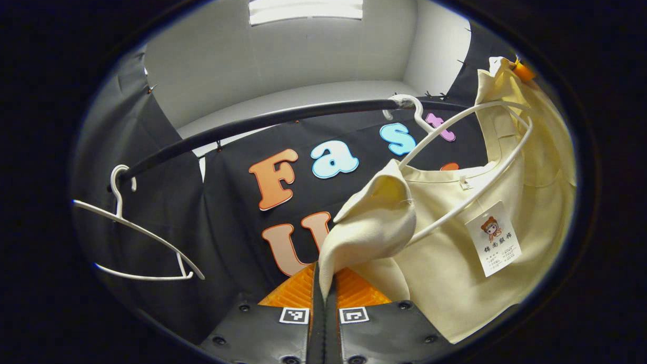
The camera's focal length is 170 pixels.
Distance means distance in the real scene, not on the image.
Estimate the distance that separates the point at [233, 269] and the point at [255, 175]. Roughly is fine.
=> ~0.57 m
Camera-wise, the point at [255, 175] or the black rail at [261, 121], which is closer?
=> the black rail at [261, 121]
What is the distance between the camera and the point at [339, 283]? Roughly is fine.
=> ~0.10 m
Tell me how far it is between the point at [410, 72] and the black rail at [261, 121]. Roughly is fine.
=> ~2.57 m
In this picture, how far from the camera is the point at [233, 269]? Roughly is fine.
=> ~0.61 m
